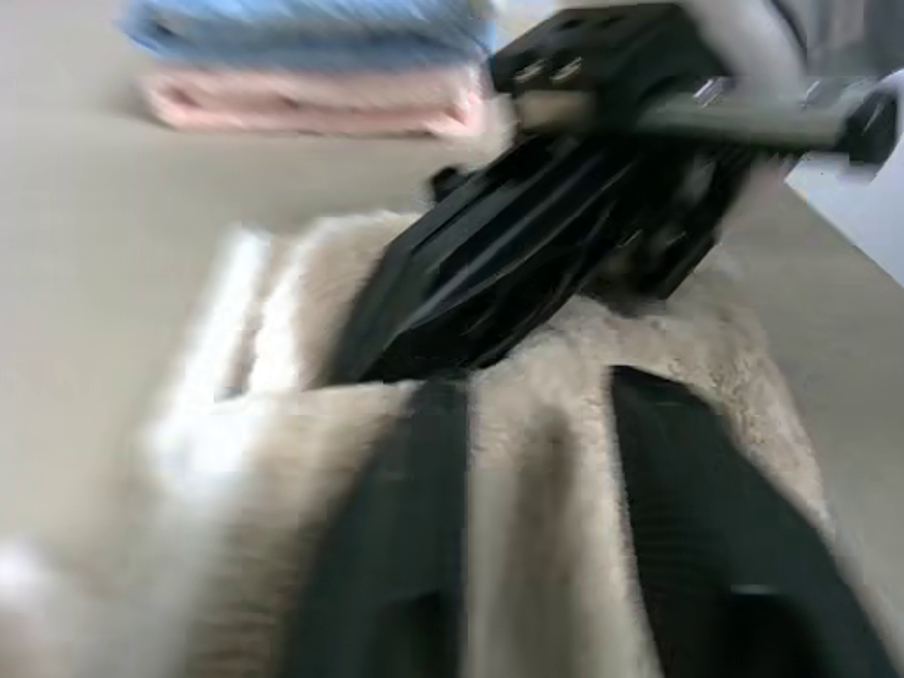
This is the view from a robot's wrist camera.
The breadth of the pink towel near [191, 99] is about 26 mm.
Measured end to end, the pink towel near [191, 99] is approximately 158 mm.
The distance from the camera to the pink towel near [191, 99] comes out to 326 mm.
